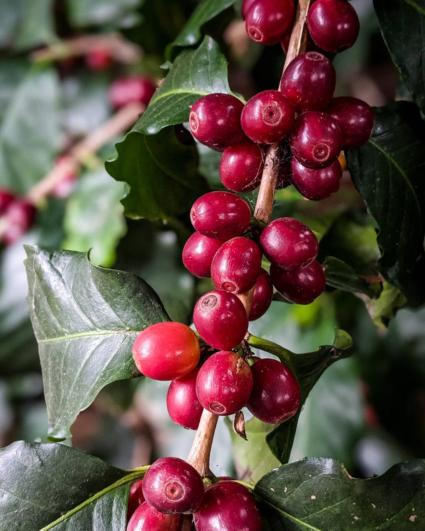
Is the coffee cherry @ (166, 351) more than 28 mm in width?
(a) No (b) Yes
a
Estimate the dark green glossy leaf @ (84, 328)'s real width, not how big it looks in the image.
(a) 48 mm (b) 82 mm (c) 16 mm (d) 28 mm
a
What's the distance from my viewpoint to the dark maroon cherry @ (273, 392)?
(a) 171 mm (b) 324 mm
a
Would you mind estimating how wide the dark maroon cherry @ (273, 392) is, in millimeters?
15 mm
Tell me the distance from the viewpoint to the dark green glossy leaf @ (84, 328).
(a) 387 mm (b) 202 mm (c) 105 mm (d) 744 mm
b
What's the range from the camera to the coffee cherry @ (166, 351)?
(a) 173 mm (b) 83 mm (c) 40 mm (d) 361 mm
a
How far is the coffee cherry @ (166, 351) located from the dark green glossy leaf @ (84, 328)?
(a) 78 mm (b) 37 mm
b
